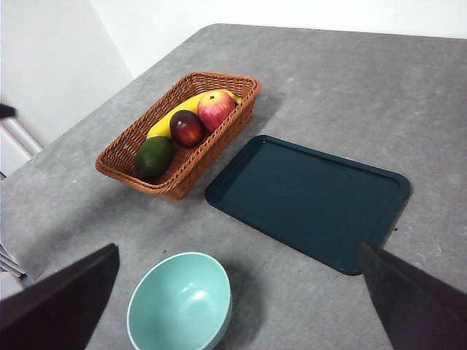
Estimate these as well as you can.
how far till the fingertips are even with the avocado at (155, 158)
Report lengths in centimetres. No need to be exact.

41 centimetres ahead.

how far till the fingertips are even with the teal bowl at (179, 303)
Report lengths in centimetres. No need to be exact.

22 centimetres ahead.

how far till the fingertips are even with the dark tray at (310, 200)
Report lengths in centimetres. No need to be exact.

31 centimetres ahead.

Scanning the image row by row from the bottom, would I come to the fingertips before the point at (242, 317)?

No.

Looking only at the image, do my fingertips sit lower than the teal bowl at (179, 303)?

No.

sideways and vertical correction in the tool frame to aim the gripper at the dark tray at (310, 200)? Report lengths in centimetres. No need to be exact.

You'd move 10 centimetres to the right and 13 centimetres down.

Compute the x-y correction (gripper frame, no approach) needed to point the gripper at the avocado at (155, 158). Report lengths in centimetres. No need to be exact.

To line the gripper up with the avocado at (155, 158) in its own frame, it should move 14 centimetres to the left and 10 centimetres down.

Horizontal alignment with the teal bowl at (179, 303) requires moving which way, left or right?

Left.

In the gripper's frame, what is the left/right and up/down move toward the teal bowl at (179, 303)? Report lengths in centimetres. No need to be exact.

To line the gripper up with the teal bowl at (179, 303) in its own frame, it should move 7 centimetres to the left and 22 centimetres down.

